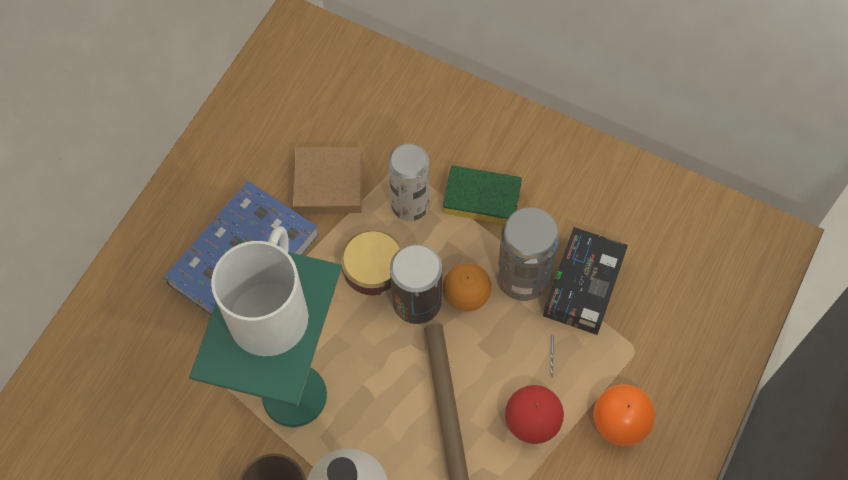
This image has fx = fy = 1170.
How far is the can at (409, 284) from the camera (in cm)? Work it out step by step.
Real span ≈ 6.2 cm
Opposite edges: (391, 284), (441, 284)
Apparent span = 441 - 391 = 50 px
Depth = focal length * real span / apparent span = 1170 * 6.2 / 50 = 145.1 cm
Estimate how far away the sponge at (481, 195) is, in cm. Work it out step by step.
Real span ≈ 9.9 cm
Opposite edges: (446, 189), (517, 201)
Apparent span = sqrt((517 - 446)^2 + (201 - 189)^2) = 72 px
Depth = focal length * real span / apparent span = 1170 * 9.9 / 72 = 160.9 cm
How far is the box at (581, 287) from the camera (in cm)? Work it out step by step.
Real span ≈ 12.8 cm
Opposite edges: (569, 325), (599, 236)
Apparent span = sqrt((599 - 569)^2 + (325 - 236)^2) = 94 px
Depth = focal length * real span / apparent span = 1170 * 12.8 / 94 = 159.3 cm
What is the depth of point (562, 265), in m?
1.556
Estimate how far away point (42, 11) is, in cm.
258.2
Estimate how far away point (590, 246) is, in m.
1.567
